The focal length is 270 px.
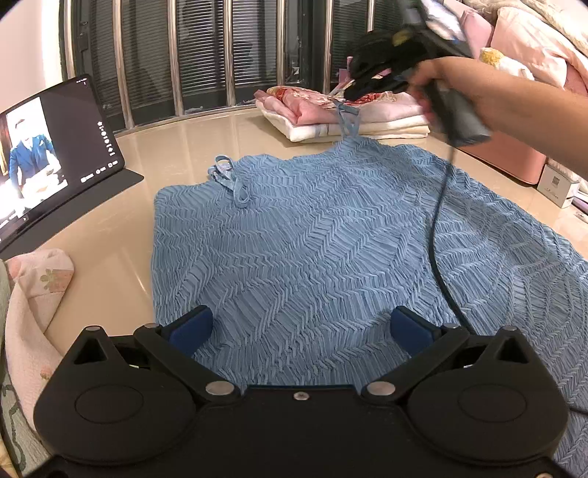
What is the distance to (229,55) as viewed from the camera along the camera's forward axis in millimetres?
509

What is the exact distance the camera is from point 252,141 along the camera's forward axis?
391 mm

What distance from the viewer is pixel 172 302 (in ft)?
0.510

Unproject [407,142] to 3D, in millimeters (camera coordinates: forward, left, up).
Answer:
(407, -173, 166)

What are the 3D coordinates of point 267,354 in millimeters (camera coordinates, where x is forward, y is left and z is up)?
(132, 18, -57)

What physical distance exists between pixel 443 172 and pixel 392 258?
18.8cm

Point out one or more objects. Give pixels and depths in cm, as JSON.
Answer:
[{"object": "floor", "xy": [191, 147], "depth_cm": 38.2}]

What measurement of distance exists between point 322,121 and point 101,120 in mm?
332

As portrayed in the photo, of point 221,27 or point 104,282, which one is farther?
point 221,27

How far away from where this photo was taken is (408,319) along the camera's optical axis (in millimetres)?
116

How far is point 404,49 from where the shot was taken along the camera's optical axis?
0.656ft

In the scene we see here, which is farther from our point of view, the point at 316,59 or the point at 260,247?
the point at 316,59

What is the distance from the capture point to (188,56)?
1.621ft

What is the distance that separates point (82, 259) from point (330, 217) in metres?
0.224

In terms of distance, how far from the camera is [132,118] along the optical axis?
508mm

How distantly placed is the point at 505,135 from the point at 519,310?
0.321 m

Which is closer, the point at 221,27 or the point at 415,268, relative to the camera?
the point at 415,268

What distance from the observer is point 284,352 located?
0.133 metres
